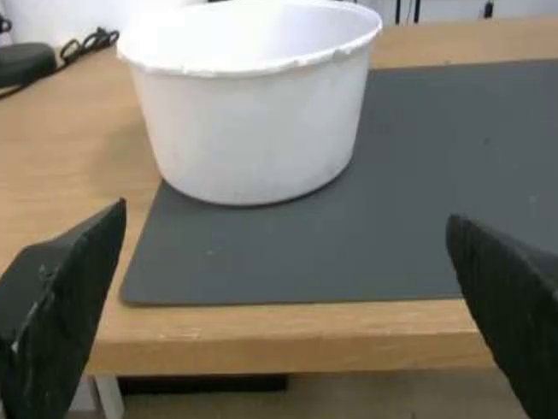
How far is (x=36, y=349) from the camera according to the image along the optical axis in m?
0.078

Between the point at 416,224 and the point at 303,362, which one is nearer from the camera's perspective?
the point at 303,362

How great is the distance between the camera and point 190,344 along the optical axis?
0.867ft

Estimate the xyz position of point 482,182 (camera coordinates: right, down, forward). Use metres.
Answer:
(0.175, -0.017, 0.370)

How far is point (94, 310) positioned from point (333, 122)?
260 mm

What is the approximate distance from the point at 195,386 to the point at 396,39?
890 mm

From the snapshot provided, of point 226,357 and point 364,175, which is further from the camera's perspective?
point 364,175

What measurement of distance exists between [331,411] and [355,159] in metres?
0.867

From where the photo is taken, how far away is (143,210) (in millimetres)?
358

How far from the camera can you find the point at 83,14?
0.812 m

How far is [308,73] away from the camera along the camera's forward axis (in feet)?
0.979

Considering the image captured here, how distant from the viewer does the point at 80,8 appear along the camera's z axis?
2.646 feet

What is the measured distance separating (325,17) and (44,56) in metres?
0.496

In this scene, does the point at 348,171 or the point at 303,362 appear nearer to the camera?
the point at 303,362

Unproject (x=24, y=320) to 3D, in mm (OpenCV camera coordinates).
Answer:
(-49, 16, 76)

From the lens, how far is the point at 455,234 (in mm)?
127

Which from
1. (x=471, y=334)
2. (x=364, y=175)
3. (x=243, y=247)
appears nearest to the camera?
(x=471, y=334)

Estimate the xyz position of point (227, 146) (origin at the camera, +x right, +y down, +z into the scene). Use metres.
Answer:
(-0.039, -0.035, 0.314)

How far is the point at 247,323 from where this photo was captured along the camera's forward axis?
0.268 meters

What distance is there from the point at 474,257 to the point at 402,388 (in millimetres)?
1183

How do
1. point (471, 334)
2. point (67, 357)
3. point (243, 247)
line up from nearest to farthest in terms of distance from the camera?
1. point (67, 357)
2. point (471, 334)
3. point (243, 247)

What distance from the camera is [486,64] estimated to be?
60.9 cm

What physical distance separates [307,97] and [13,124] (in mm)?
422
